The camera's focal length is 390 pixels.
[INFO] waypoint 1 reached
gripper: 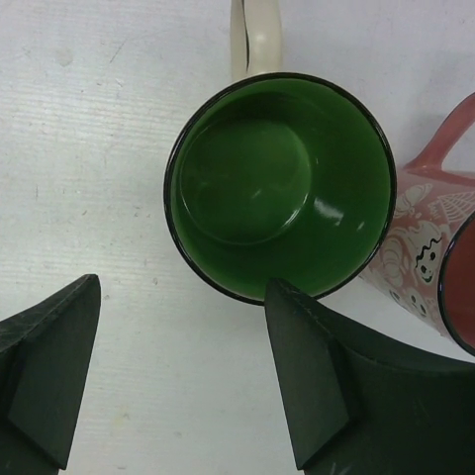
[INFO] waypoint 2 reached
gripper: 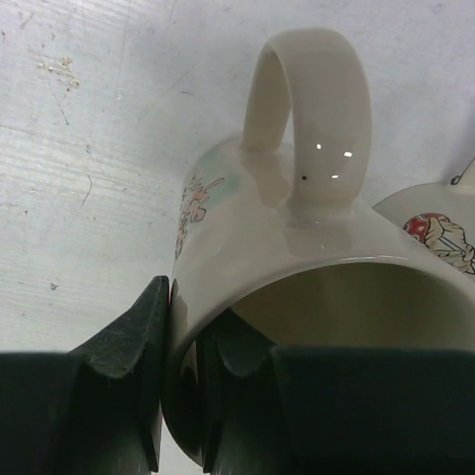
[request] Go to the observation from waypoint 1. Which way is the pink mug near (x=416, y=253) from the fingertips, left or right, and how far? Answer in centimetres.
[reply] right by 11.1
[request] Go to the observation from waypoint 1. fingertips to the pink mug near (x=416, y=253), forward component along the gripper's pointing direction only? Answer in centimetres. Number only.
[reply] 3.1
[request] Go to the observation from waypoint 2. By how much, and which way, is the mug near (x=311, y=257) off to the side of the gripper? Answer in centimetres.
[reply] right by 2.9
